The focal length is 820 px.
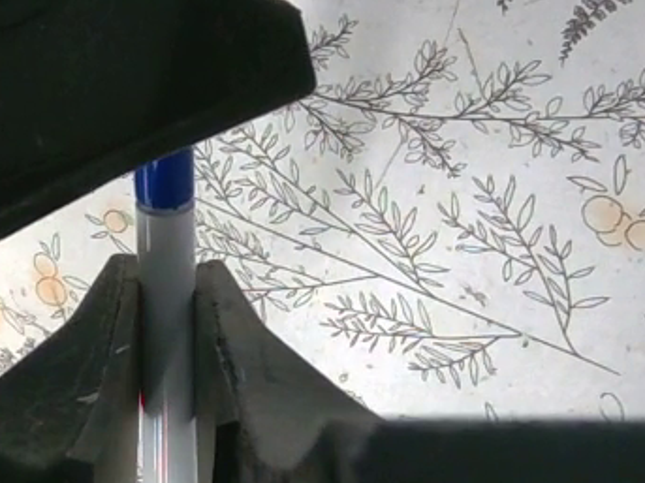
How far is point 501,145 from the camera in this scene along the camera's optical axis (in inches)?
8.37

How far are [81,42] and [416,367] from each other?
17.1 cm

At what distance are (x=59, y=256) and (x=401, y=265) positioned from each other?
11.6 centimetres

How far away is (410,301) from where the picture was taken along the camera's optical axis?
0.24 meters

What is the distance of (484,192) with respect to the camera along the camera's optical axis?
0.22 meters

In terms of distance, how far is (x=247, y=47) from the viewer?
4.07 inches

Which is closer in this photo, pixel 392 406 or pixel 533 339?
pixel 533 339

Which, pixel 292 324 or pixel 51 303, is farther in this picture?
pixel 51 303

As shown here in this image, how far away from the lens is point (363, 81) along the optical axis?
216 mm

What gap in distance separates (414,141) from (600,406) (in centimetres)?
8.5

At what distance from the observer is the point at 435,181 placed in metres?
0.22

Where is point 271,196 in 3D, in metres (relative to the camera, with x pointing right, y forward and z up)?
(-0.015, 0.237, 0.013)

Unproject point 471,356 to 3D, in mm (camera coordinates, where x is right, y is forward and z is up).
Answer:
(39, 238, -31)

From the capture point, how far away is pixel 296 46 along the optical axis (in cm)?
10.7

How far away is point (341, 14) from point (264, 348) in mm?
132

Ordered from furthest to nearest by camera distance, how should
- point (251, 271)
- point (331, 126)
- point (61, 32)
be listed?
point (251, 271) > point (331, 126) > point (61, 32)

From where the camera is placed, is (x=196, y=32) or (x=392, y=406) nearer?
(x=196, y=32)

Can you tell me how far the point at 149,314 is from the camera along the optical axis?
124 millimetres

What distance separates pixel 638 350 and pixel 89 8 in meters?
0.18

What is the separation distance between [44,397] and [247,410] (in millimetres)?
20

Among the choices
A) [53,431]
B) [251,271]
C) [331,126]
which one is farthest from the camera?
[251,271]

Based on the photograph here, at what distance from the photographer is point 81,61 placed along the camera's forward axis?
3.68 inches

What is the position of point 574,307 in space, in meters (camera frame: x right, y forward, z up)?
(0.062, 0.224, -0.016)
